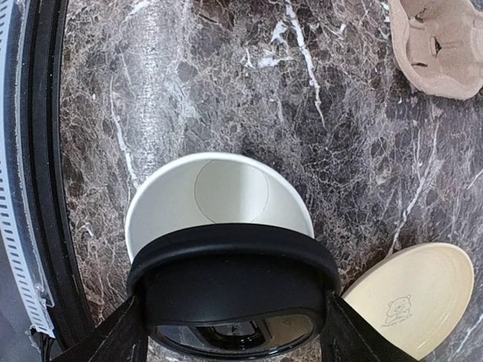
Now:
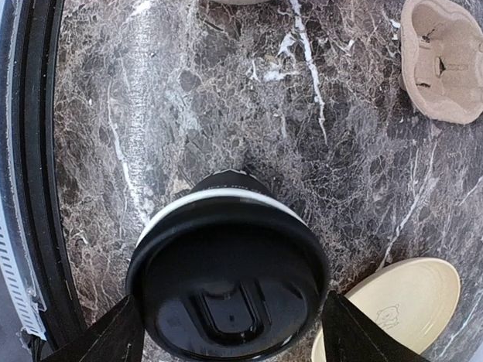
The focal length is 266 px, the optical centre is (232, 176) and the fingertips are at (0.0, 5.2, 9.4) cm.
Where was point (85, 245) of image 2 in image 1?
[91, 237]
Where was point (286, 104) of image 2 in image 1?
[281, 89]
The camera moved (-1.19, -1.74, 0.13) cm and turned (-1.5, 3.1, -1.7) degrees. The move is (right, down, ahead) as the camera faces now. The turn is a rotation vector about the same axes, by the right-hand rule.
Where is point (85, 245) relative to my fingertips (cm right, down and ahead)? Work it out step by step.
Same point in image 1: (91, 237)
Lens distortion: too large to triangulate
Depth by eye ≈ 23.1 cm
Right of the camera ≈ -14.7 cm
Down from the camera ≈ 6.9 cm
Offset = (right, down, depth) - fingertips = (-14.7, 6.9, 23.1) - (0.0, 5.2, 9.4) = (-14.7, 1.7, 13.7) cm
If I closed now, would that point be between the fingertips? no
